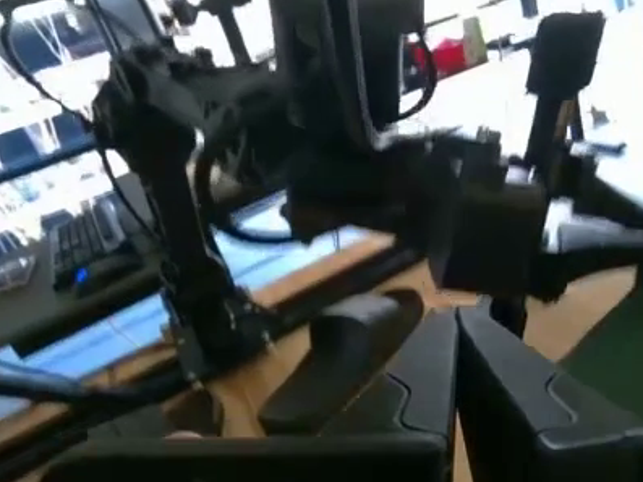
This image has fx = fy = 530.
Between pixel column 185, row 406 and pixel column 577, row 235, the more distant from the lens is pixel column 185, row 406.
Seen from the camera, pixel column 331, row 31 lies at a depth of 10 inches.
Pixel column 373, row 164 has a depth from the camera of 12 inches.
Pixel column 376, row 190 and pixel column 20, row 169 sit about 137 inches from each other.
The Euclidean distance from pixel column 185, row 406 to pixel column 577, row 235 measures 22 inches.
Judging by eye, pixel column 425, row 285 is 30 inches from the camera.
Between pixel column 376, row 190 and pixel column 20, row 169, the one closer to the camera is pixel column 376, row 190.
In the real scene, pixel column 373, row 164 and pixel column 425, row 285 are separated by 20 inches, point to point.
